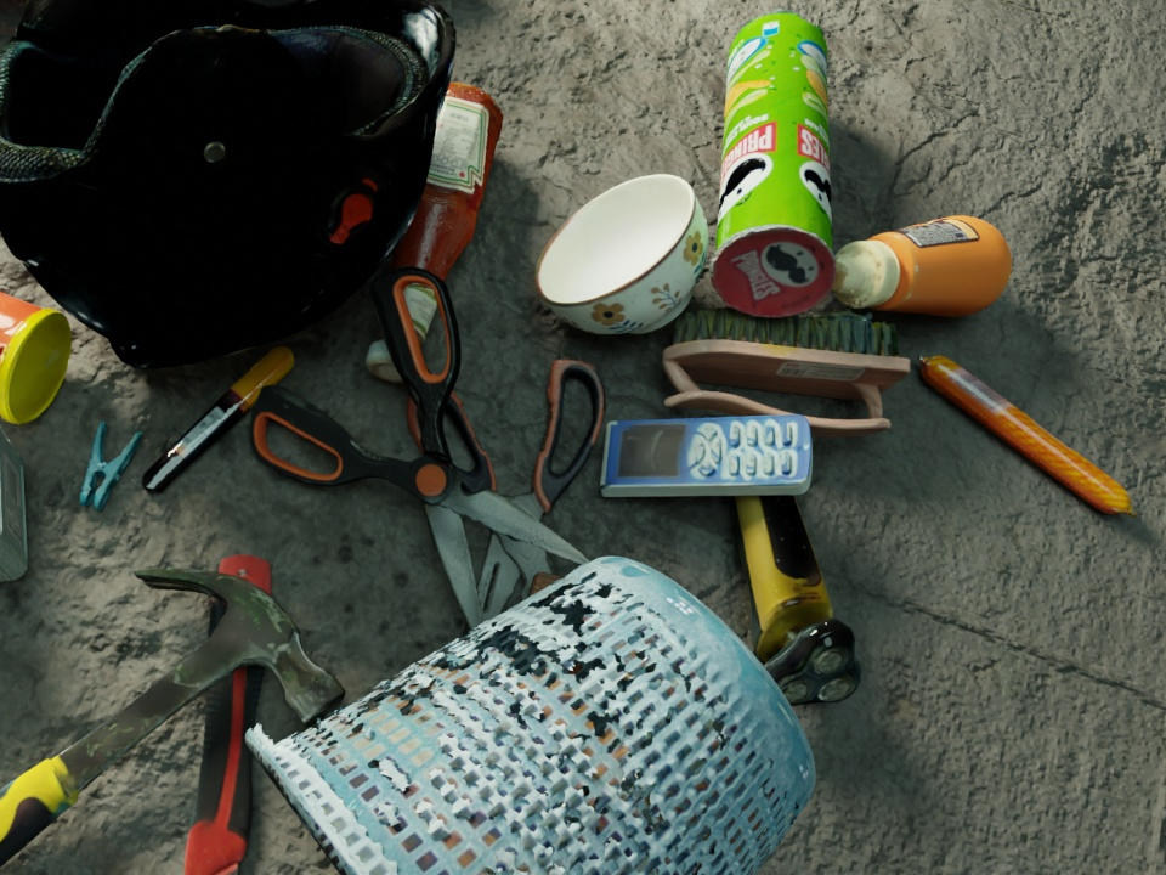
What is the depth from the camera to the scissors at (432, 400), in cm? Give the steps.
Edges: (377, 280), (538, 591)
True span across the line of sight ≈ 20.5 cm
Span in the image = √((538 − 377)² + (591 − 280)²) = 350 px
Focal length ≈ 1110 px
Depth = focal length × true span ÷ span in the image = 1110 × 20.5 ÷ 350 = 65.0 cm
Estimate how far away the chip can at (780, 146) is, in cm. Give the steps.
Edges: (776, 11), (776, 317)
True span across the line of sight ≈ 19.8 cm
Span in the image = 317 − 11 = 306 px
Depth = focal length × true span ÷ span in the image = 1110 × 19.8 ÷ 306 = 71.8 cm
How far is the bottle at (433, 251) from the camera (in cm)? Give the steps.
Edges: (483, 90), (388, 382)
True span across the line of sight ≈ 19.9 cm
Span in the image = √((483 − 388)² + (382 − 90)²) = 307 px
Depth = focal length × true span ÷ span in the image = 1110 × 19.9 ÷ 307 = 72.0 cm
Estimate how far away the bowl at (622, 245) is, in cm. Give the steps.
Edges: (537, 266), (706, 264)
True span across the line of sight ≈ 10.8 cm
Span in the image = √((706 − 537)² + (266 − 264)²) = 169 px
Depth = focal length × true span ÷ span in the image = 1110 × 10.8 ÷ 169 = 70.9 cm
